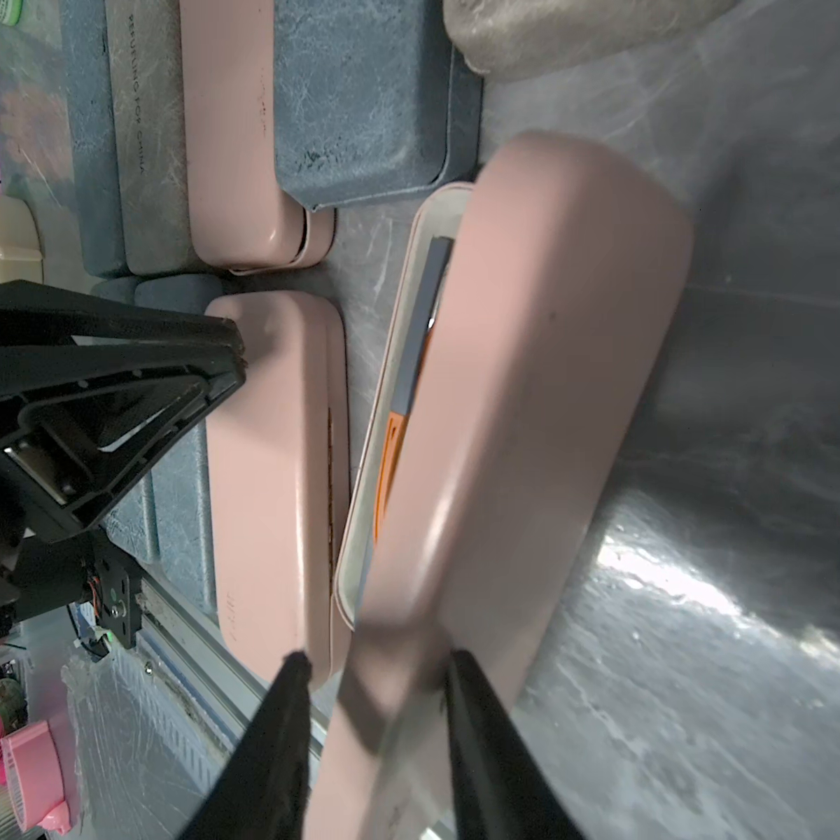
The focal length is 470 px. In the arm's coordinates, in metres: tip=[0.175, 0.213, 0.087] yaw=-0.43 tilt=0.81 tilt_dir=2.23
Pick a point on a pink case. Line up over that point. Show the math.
Pink case: at (281, 424)
Spot straight below the gripper: (360, 679)
Offset right in the picture ≈ -0.091 m
Offset up in the picture ≈ 0.034 m
Picture right, in the arm's axes = (cos(yaw), sin(yaw)) = (cos(-0.43), sin(-0.43)) = (0.909, -0.417)
Picture up, in the arm's axes = (-sin(yaw), cos(yaw)) = (0.417, 0.909)
Move = offset right × picture right + offset up × picture up = -0.091 × (0.909, -0.417) + 0.034 × (0.417, 0.909) = (-0.069, 0.069) m
New position = tip + move = (0.175, 0.213) + (-0.069, 0.069) = (0.106, 0.282) m
Length of the move = √((-0.069)² + 0.069²) = 0.098 m
Lined up to begin with (within 0.02 m)? 0.098 ≥ 0.02, so no
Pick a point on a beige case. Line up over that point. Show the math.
Beige case: at (253, 232)
Spot straight below the gripper: (360, 679)
Offset right in the picture ≈ -0.103 m
Offset up in the picture ≈ 0.105 m
Picture right, in the arm's axes = (cos(yaw), sin(yaw)) = (cos(-0.43), sin(-0.43)) = (0.909, -0.417)
Picture up, in the arm's axes = (-sin(yaw), cos(yaw)) = (0.417, 0.909)
Move = offset right × picture right + offset up × picture up = -0.103 × (0.909, -0.417) + 0.105 × (0.417, 0.909) = (-0.050, 0.138) m
New position = tip + move = (0.175, 0.213) + (-0.050, 0.138) = (0.125, 0.351) m
Length of the move = √((-0.050)² + 0.138²) = 0.147 m
Lined up to begin with (within 0.02 m)? 0.147 ≥ 0.02, so no
